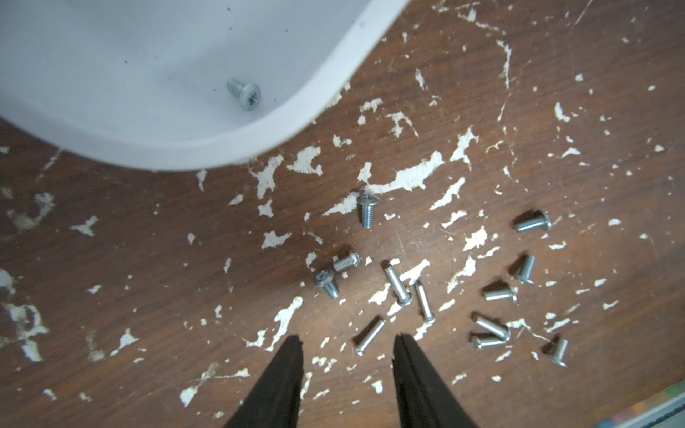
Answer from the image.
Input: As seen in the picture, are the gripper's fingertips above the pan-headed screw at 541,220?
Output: No.
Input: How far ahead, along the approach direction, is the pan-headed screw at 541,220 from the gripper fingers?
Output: ~5 cm.
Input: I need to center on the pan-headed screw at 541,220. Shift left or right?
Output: Right.
